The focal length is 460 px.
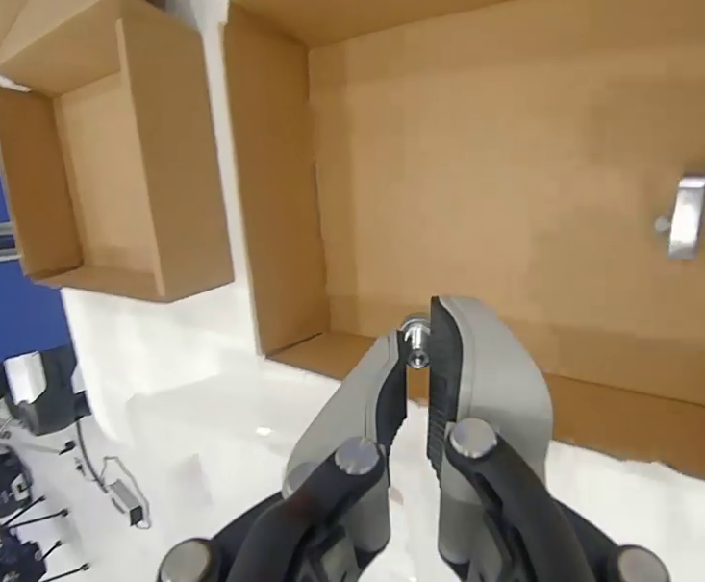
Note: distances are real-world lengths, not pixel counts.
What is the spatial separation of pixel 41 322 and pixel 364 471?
144.2 centimetres

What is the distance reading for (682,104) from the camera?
19.8 centimetres

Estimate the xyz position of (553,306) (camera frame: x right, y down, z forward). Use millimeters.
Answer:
(115, 9, 249)

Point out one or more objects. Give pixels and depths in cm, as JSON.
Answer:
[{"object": "bent metal bracket", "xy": [688, 215], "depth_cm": 18.5}, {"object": "small metal stud", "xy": [417, 343], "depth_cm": 12.6}]

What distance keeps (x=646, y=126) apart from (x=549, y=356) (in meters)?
0.127

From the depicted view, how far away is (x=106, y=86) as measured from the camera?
20.02 inches

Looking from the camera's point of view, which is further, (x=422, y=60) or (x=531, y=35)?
(x=422, y=60)

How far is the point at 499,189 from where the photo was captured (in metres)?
0.258

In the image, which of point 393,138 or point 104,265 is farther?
point 104,265

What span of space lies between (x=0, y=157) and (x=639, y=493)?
2.342ft

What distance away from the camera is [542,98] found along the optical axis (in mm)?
236

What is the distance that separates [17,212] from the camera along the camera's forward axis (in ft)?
1.886

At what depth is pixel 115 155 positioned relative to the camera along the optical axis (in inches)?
20.52

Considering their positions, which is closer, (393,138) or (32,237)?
(393,138)

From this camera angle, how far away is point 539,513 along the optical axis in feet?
0.228

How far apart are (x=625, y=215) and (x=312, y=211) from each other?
0.672 ft

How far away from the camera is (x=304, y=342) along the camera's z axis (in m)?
0.342

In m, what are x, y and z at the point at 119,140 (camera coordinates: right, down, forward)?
(-0.239, -0.156, 0.511)
